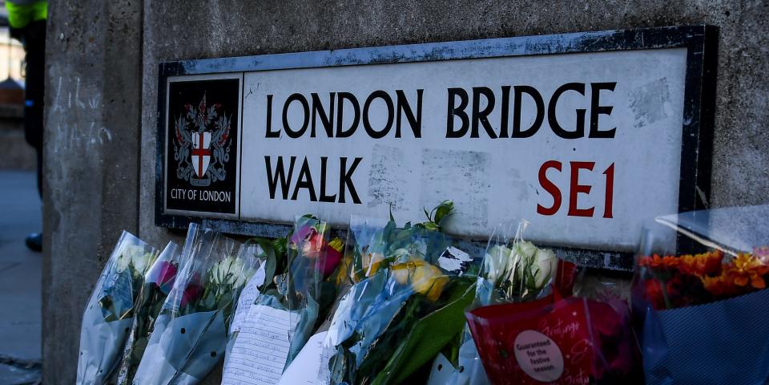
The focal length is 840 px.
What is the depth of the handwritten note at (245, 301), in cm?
274.0
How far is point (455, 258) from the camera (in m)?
2.482
